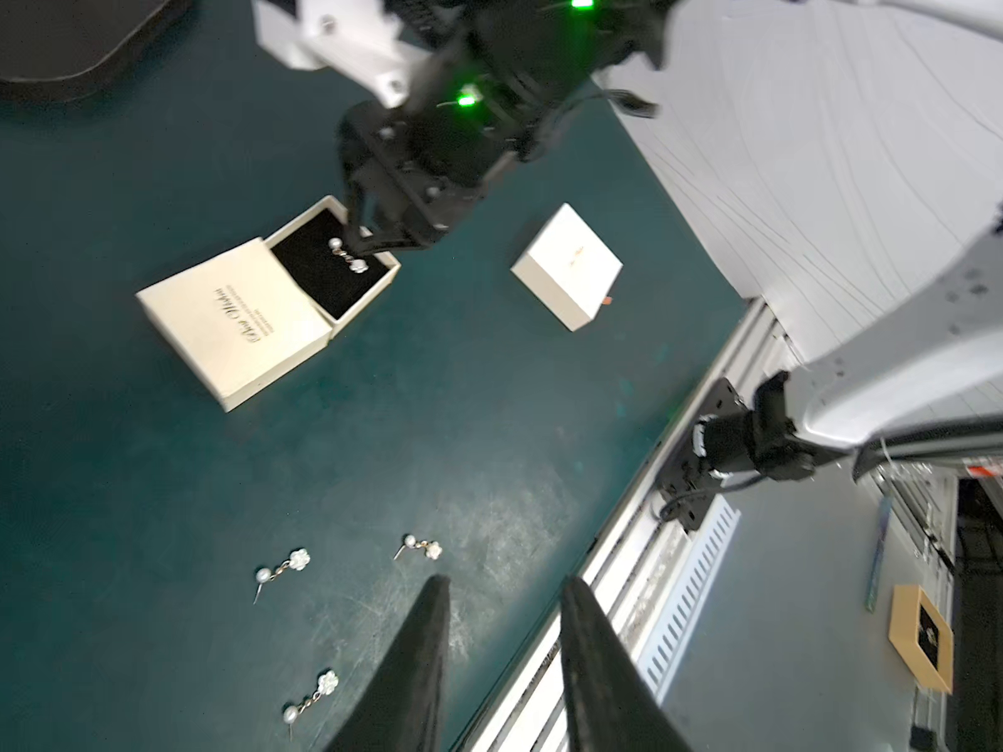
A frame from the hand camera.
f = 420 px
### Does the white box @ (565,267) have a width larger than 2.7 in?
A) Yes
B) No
A

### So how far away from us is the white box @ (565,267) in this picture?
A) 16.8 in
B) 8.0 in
A

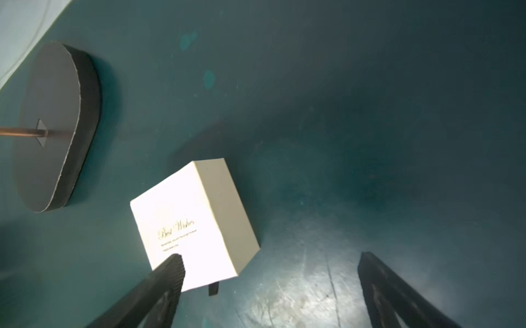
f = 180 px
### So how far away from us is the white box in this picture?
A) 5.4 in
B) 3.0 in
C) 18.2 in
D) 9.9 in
A

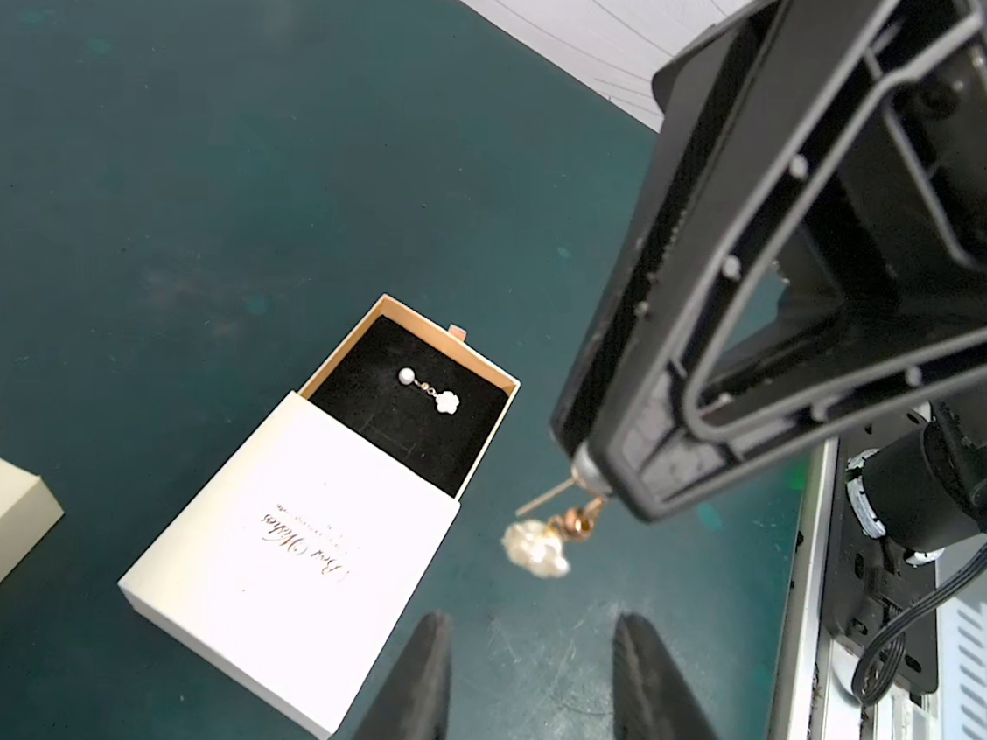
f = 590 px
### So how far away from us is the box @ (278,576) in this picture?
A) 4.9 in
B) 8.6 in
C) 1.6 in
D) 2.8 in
B

